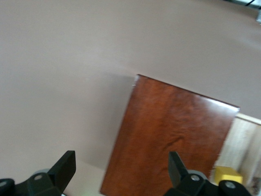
1. How far does the block at (228, 174) sit to either side of the jaws? Reply in plain English.
277 millimeters right, more or less.
2. What's the z-distance of the block at (228, 174) from the camera? Reply in plain English.
The camera is 433 millimeters from the block at (228, 174).
